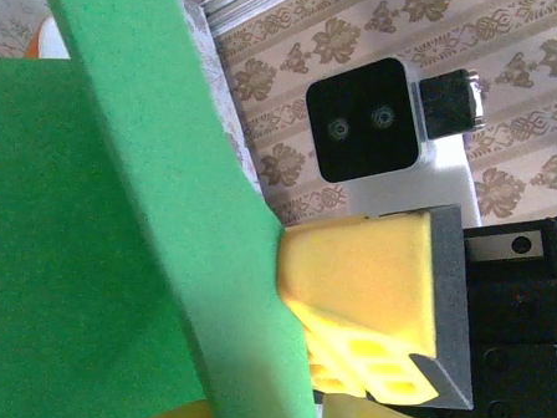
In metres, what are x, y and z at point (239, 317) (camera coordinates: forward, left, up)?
(0.087, 0.007, -0.020)

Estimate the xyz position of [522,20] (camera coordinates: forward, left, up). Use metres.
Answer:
(0.637, -0.311, 0.239)

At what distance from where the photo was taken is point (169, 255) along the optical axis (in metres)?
0.07

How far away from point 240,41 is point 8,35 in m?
0.48

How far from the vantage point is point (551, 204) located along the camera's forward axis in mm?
624

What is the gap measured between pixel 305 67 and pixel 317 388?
2.167 ft

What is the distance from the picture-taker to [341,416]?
7.8 cm

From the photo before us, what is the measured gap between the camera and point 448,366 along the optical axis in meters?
0.11

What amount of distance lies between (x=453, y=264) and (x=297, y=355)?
0.05 metres

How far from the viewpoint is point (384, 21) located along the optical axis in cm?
70.0

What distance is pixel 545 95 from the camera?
0.63 m

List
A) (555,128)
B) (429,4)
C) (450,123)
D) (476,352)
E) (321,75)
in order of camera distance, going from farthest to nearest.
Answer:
(321,75)
(429,4)
(555,128)
(450,123)
(476,352)

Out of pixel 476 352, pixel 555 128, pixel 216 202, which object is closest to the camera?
pixel 216 202

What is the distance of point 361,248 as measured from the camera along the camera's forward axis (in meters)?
0.11

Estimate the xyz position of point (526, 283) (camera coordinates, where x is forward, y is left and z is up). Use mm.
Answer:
(150, -77, -23)

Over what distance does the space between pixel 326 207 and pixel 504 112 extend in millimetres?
268

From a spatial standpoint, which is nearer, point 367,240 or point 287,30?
point 367,240

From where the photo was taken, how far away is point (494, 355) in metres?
0.14

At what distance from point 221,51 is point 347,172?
2.157ft

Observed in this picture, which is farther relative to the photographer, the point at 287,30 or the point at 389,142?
the point at 287,30

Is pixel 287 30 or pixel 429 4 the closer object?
pixel 429 4

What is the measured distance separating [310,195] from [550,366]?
1.986 ft

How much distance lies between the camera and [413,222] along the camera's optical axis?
0.11m
